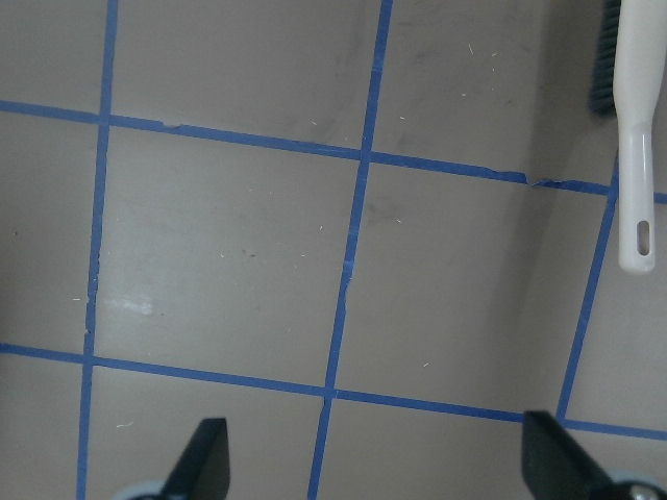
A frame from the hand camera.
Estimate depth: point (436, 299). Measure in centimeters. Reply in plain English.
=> The estimated depth of point (436, 299) from the camera is 47.2 centimeters.
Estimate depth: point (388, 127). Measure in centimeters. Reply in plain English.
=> The estimated depth of point (388, 127) from the camera is 44.4 centimeters.
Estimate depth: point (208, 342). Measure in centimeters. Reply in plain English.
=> The estimated depth of point (208, 342) from the camera is 48.1 centimeters.
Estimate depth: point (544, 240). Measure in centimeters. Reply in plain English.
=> The estimated depth of point (544, 240) from the camera is 46.1 centimeters.
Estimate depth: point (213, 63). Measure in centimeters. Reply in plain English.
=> The estimated depth of point (213, 63) from the camera is 43.6 centimeters.
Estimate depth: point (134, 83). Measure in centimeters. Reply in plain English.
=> The estimated depth of point (134, 83) from the camera is 44.0 centimeters.
